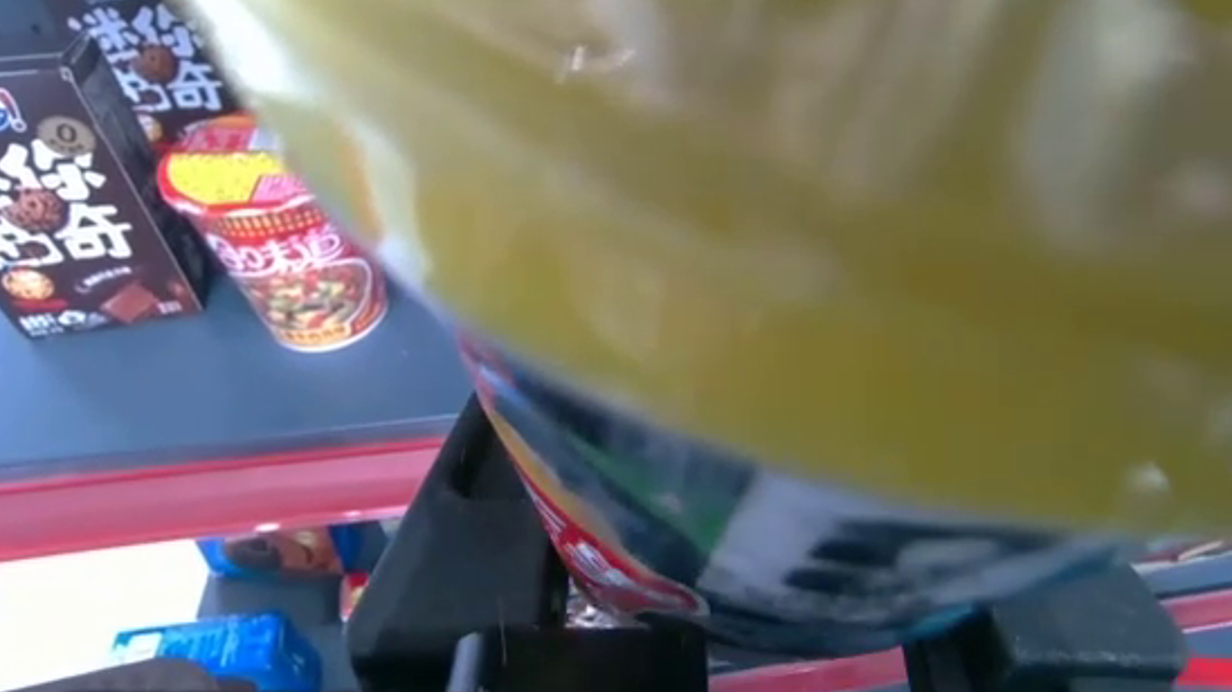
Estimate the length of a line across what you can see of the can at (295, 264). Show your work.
Physical span ≈ 12.8 cm
Endpoints: (189, 133), (356, 339)
Span in pixels = √((356 − 189)² + (339 − 133)²) = 265 px
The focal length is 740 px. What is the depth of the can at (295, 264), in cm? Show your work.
Distance from the camera = focal length × physical span ÷ span in pixels = 740 × 12.8 ÷ 265 = 35.7 cm
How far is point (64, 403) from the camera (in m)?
0.365
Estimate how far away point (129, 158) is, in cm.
35.2
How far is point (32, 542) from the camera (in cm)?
34.7
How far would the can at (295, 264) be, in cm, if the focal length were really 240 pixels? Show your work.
Distance from the camera = focal length × physical span ÷ span in pixels = 240 × 12.8 ÷ 265 = 11.6 cm
